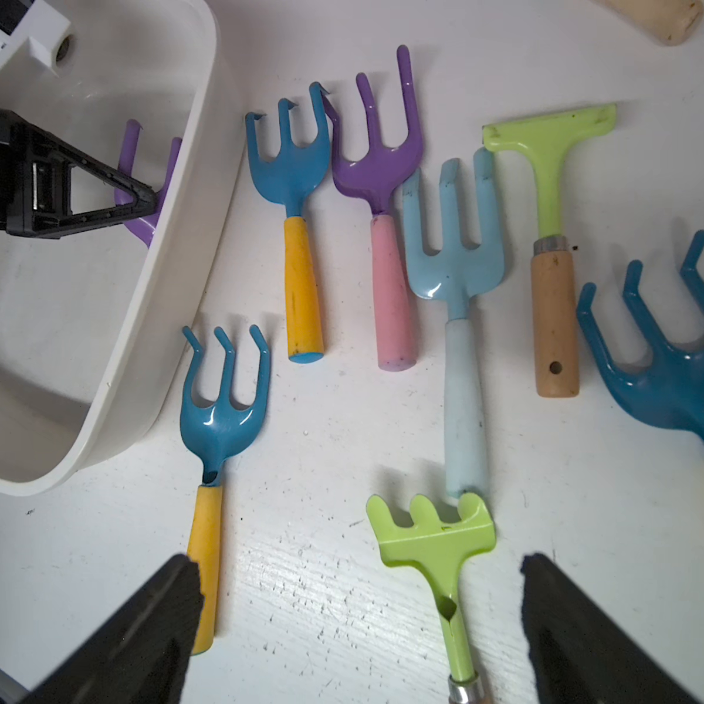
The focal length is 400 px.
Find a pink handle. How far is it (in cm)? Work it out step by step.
Position in the image: (389, 282)
Opposite edges: (386, 215), (398, 370)
Size in the image = √((398 − 386)² + (370 − 215)²) = 155 px
True size ≈ 10.4 cm
Distance from the camera = focal length × true size ÷ size in the image = 400 × 10.4 ÷ 155 = 26.8 cm
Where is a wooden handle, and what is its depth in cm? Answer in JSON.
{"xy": [554, 270], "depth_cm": 23.1}
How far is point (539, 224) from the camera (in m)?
0.244
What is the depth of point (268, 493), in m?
0.288
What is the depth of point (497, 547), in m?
0.242
